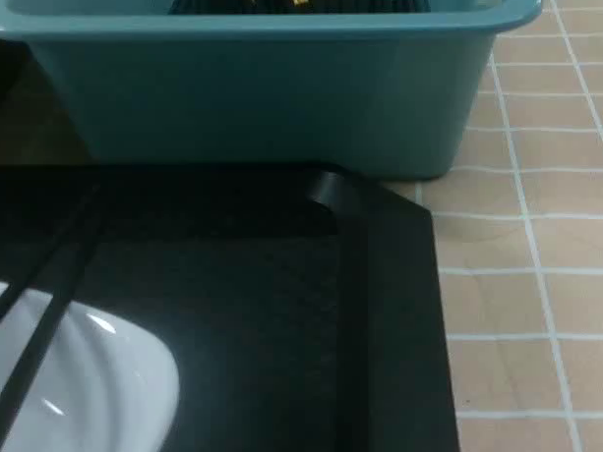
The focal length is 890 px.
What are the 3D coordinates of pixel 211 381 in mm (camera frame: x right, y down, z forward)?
(-31, 54, 313)

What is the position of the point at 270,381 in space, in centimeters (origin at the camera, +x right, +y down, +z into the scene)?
(-1.1, 5.4, 31.1)

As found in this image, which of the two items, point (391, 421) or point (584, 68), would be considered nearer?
point (391, 421)

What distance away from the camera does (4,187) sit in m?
0.414

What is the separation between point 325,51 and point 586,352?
0.156 metres

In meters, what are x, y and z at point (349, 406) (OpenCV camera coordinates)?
(0.016, 0.061, 0.296)

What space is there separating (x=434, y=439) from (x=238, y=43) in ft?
0.603

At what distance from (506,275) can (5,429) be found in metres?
0.194

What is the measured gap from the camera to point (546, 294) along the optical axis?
0.347 metres

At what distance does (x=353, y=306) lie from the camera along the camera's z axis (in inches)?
13.25

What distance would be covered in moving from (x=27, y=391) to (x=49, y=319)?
0.94 inches

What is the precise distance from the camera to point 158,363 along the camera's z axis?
281 mm

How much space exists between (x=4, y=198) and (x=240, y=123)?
4.30 inches

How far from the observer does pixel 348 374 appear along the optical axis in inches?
12.15

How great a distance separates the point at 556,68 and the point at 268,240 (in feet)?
0.756

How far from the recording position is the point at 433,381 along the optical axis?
0.267 metres

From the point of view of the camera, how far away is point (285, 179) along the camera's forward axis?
402mm

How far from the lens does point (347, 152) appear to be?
1.339 feet

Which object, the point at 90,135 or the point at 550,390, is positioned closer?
the point at 550,390

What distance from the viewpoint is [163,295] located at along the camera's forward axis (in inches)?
13.99

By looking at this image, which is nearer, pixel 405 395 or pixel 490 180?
pixel 405 395

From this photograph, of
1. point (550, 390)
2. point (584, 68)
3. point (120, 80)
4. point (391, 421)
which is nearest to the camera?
point (391, 421)

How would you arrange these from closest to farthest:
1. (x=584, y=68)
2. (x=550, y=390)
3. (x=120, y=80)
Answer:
(x=550, y=390)
(x=120, y=80)
(x=584, y=68)
